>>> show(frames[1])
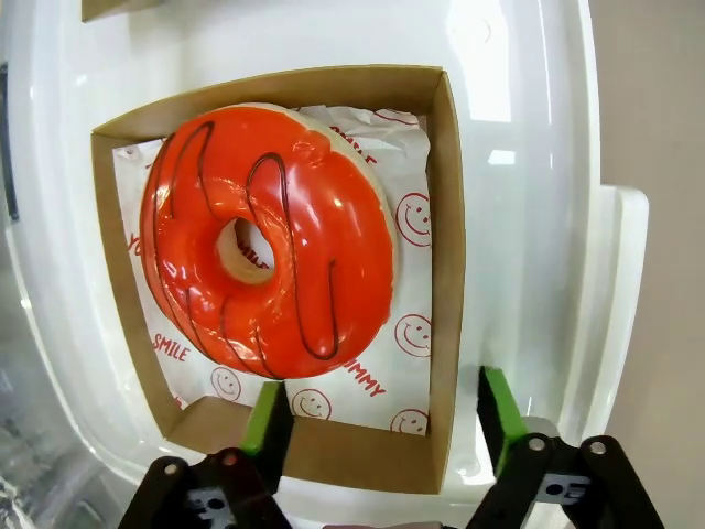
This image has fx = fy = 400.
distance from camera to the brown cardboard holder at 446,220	11.2 centimeters.
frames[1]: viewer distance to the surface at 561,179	11.5 centimeters.
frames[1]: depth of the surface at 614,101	10.7 centimeters.
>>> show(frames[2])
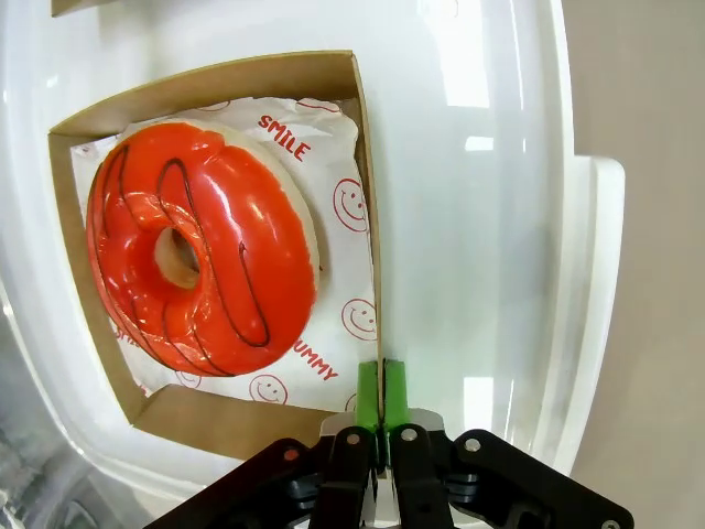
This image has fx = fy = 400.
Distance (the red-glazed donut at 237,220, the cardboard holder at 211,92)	4.6 centimeters.
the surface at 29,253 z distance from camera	19.0 centimeters.
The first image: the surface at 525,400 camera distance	14.3 centimeters.
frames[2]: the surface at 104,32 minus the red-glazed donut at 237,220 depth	2.1 centimeters.
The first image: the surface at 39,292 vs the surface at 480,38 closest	The surface at 480,38.
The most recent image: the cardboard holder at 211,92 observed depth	11.7 centimeters.
